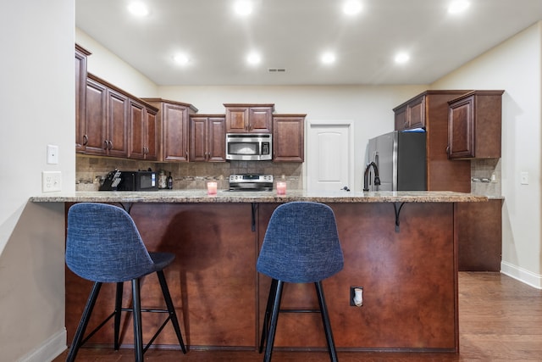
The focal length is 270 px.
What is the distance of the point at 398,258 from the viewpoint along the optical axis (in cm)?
168

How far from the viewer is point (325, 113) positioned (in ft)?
14.5

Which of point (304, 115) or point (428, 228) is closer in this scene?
point (428, 228)

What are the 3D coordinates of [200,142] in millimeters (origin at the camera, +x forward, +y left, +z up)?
(4117, 1085, 598)

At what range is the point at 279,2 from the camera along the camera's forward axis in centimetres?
227

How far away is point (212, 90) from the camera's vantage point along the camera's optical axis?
175 inches

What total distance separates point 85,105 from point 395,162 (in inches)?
131

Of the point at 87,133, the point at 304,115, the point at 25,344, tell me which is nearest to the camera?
the point at 25,344

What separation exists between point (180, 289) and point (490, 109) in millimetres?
3637

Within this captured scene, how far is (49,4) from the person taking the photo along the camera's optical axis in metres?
1.58

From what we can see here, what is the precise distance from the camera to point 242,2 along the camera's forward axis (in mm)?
2273

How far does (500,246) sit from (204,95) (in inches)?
178

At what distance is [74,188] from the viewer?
178 centimetres

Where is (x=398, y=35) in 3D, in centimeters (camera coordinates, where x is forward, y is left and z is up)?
(281, -133, 152)

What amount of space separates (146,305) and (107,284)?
282 mm

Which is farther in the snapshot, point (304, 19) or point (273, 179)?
point (273, 179)

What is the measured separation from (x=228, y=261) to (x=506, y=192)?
10.6 ft

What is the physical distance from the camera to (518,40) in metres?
2.86

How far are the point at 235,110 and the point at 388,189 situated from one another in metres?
2.44

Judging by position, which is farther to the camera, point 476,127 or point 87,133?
point 476,127

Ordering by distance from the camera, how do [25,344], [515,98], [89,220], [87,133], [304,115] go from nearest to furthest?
[89,220] → [25,344] → [87,133] → [515,98] → [304,115]

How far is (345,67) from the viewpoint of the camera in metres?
3.65

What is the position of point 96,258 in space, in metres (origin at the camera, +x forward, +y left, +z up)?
(1.24, 0.81, -0.36)
